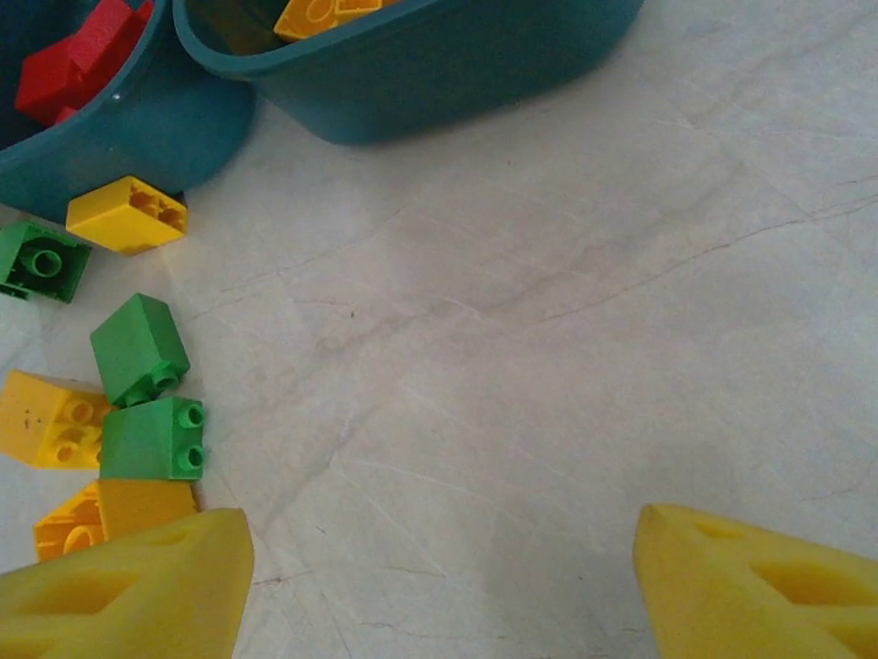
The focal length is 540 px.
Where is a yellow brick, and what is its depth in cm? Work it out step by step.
Pixel: (50, 418)
Opposite edges: (45, 467), (61, 381)
Size in pixels = sqrt((61 - 45)^2 + (467 - 381)^2) = 87 px
Actual size: about 3.3 cm
Distance = focal length * actual size / size in pixels = 540 * 3.3 / 87 = 20.5 cm
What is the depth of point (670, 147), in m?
0.171
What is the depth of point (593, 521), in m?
0.151
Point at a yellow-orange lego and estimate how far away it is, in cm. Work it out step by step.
Pixel: (129, 218)
Opposite edges: (76, 235), (173, 200)
Size in pixels = sqrt((173 - 76)^2 + (235 - 200)^2) = 103 px
Actual size: about 4.5 cm
Distance = focal length * actual size / size in pixels = 540 * 4.5 / 103 = 23.6 cm
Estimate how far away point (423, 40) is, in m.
0.153
